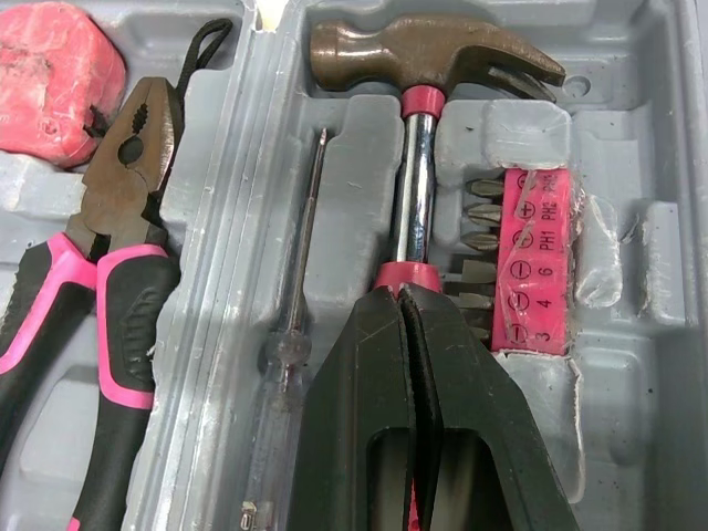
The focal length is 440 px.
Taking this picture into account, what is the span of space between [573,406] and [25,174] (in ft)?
0.564

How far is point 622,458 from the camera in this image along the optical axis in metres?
0.102

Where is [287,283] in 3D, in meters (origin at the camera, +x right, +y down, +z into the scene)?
(-0.019, 0.005, 0.119)

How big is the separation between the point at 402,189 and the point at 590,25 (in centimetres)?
7.7

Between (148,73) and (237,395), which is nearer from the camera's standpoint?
(237,395)

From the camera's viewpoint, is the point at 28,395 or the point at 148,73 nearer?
the point at 28,395

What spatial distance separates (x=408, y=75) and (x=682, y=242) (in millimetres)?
84

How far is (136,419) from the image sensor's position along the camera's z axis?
11.2 cm

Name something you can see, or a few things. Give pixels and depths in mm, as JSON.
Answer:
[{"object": "hammer", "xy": [420, 211], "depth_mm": 118}, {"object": "open tool case", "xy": [664, 166], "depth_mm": 115}]

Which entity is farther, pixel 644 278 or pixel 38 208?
pixel 38 208

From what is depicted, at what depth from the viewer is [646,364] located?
0.106 meters

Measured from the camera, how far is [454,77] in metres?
0.127

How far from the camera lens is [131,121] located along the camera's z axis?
0.450ft

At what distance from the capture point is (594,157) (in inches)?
4.70

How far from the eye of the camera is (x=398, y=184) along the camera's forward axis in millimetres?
122

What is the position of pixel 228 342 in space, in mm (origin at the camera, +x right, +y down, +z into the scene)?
(-34, 20, 114)

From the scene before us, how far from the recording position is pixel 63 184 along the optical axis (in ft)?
0.453

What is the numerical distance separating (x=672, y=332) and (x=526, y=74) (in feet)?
0.260
